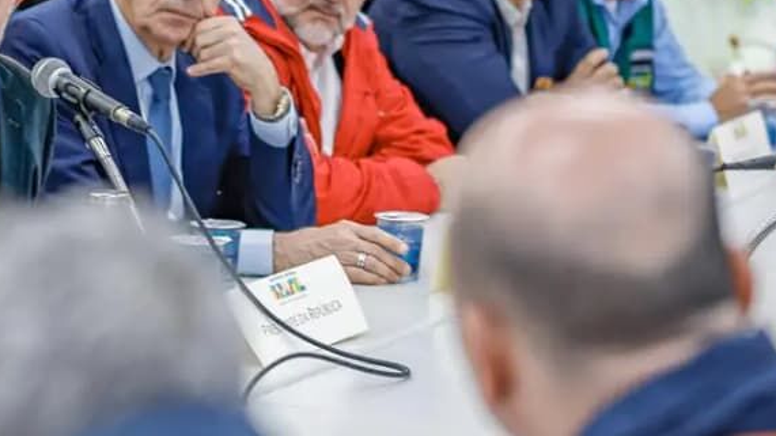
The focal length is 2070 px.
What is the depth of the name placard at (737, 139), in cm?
417.6
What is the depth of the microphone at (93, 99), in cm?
269.5
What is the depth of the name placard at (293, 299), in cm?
275.4
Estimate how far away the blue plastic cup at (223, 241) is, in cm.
302.9
